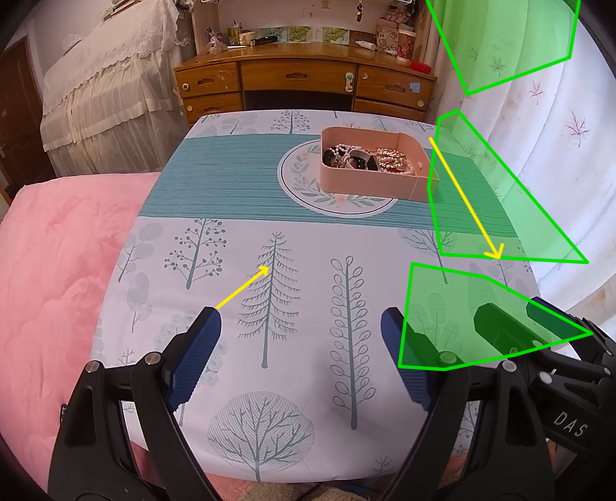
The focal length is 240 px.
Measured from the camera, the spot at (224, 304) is 24.8 cm away.
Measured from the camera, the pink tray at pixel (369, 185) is 32.6 cm away.
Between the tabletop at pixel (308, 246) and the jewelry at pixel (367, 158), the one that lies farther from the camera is the jewelry.
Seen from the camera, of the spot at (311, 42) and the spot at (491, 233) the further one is the spot at (311, 42).
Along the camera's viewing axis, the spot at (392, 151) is 39.9 cm out.
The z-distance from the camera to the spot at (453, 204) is 34.3 cm.
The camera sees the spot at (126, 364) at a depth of 19.6 cm.
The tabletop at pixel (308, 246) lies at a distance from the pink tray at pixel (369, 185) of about 13.0 cm.
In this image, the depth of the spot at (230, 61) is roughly 77.1 cm.
